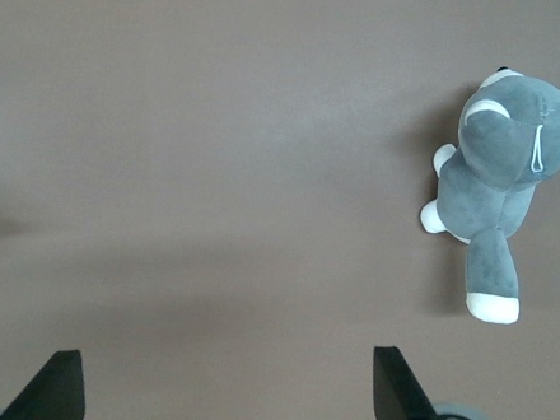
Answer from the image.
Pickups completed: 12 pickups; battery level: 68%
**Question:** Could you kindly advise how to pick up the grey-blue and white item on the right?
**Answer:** Gently, around its body

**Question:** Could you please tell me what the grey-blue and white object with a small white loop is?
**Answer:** A plush toy animal

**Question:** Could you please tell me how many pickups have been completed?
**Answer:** 12 pickups

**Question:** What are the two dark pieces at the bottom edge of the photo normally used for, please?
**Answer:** Gripping and holding objects

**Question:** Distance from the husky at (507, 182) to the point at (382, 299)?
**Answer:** 21.9 cm

